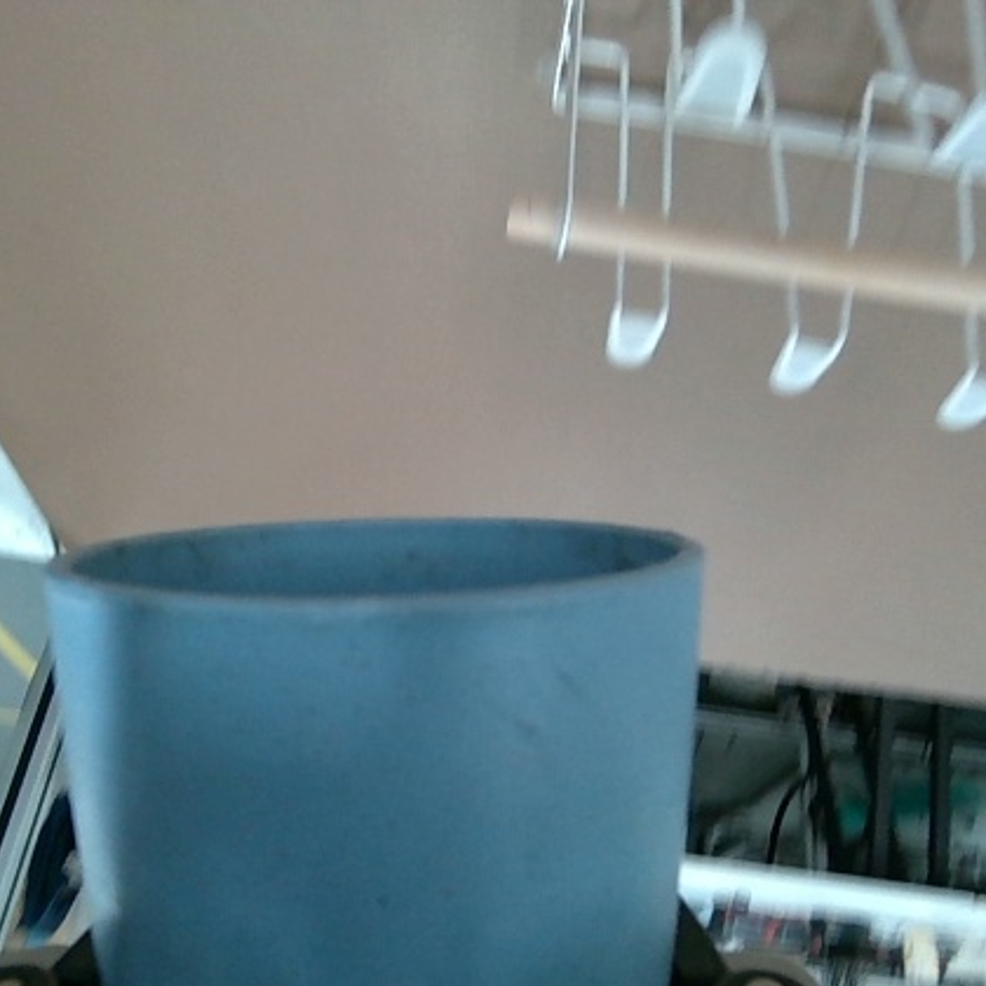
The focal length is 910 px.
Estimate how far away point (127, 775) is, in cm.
8.7
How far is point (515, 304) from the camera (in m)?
0.554
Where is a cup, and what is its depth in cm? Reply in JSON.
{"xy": [379, 801], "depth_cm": 8.0}
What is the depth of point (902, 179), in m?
0.449
